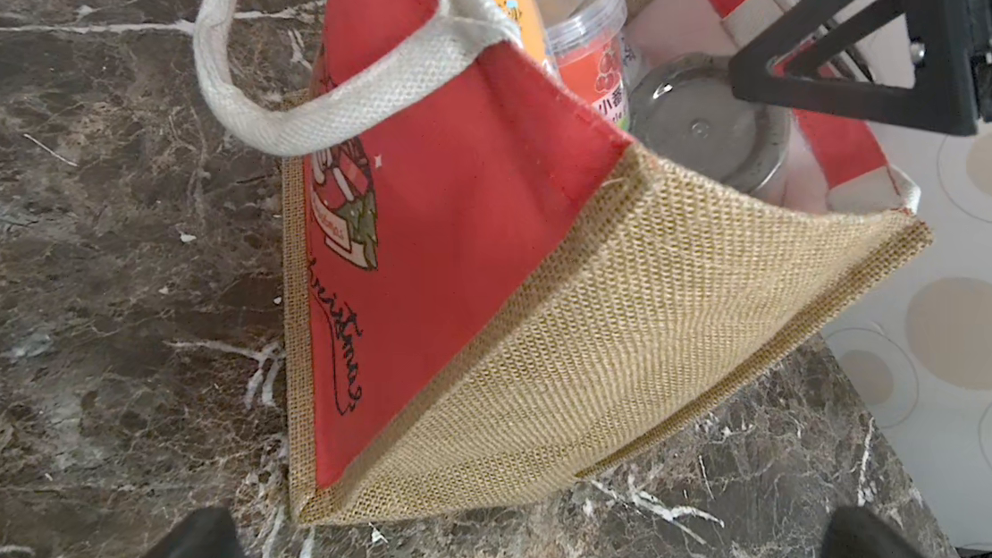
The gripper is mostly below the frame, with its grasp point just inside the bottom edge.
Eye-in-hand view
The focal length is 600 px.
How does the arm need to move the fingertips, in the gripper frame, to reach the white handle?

Left 1.6 cm, then up 5.6 cm, then forward 9.6 cm.

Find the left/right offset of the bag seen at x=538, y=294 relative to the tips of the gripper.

Right 0.3 cm.

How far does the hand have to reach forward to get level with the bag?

7.8 cm.

